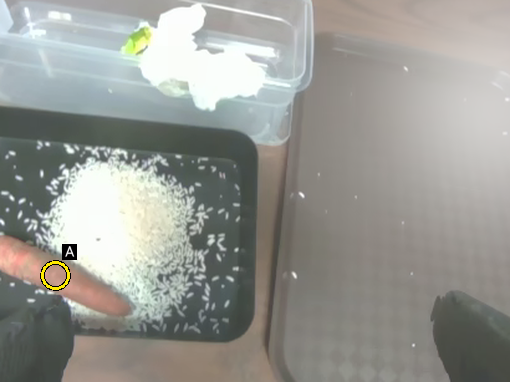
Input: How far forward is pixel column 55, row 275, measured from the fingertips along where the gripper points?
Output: about 175 millimeters
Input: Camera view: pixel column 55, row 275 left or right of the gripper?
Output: left
